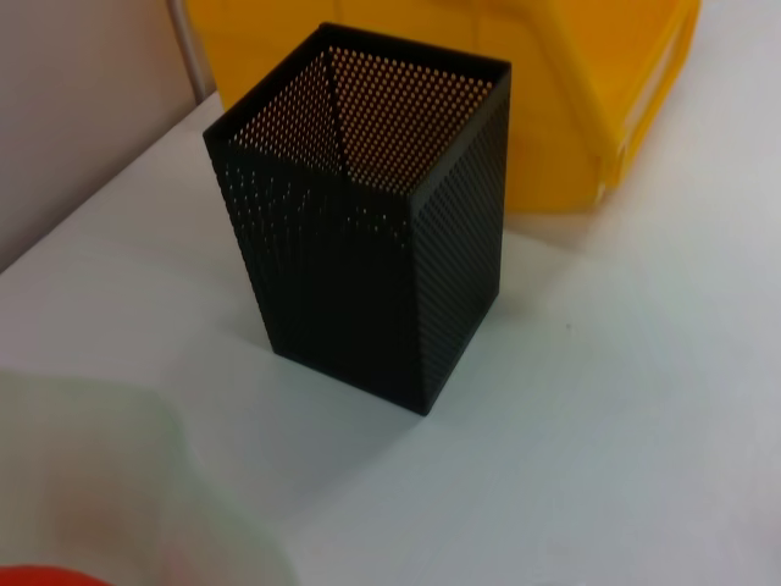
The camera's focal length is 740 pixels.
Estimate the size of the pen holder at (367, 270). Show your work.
Real size ≈ 12.6 cm
Edge pixels: (316, 370), (389, 37)
Size in the image = √((389 - 316)² + (370 - 37)²) = 341 px
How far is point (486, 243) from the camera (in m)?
0.28
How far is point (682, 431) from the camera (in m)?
0.27
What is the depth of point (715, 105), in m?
0.39
